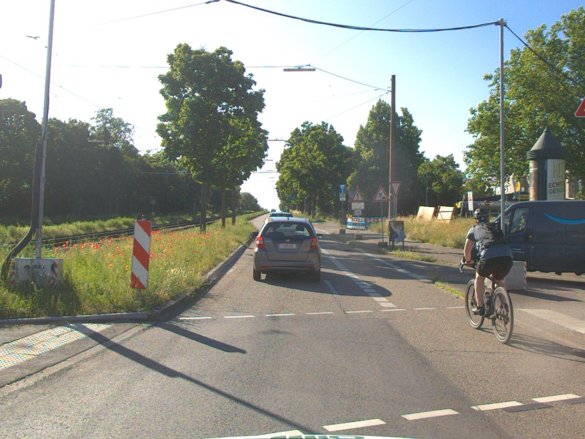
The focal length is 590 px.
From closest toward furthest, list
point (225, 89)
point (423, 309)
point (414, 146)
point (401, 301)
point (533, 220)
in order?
point (423, 309)
point (401, 301)
point (533, 220)
point (225, 89)
point (414, 146)

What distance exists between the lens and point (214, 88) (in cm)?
2623

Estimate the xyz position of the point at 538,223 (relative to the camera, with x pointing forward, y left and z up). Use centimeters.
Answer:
(1632, -678, -10)

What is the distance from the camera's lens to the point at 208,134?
95.6 ft

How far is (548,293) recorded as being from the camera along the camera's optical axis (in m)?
13.3

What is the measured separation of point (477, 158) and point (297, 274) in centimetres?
3687

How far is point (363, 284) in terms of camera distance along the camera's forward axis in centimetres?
1432

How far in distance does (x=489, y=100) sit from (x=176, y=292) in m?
44.1

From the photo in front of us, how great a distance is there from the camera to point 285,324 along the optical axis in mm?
8803

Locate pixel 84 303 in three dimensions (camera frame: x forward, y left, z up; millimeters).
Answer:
(8915, 3149, -1213)

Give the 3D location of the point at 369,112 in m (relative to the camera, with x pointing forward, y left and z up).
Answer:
(66.76, -8.72, 11.51)

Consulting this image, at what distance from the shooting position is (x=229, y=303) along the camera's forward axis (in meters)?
10.7

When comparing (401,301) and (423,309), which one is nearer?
(423,309)

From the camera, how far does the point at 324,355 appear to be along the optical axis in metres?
6.85

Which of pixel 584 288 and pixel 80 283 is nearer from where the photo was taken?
pixel 80 283

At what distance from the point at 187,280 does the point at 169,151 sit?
17726 mm

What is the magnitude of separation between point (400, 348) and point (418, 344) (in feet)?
1.50

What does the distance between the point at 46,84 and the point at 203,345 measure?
5.32m

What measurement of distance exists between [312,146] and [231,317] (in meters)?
68.1

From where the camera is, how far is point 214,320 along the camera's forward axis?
8881 mm

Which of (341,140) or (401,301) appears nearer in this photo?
(401,301)

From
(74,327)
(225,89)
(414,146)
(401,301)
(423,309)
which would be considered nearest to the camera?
(74,327)

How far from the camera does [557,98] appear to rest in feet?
164
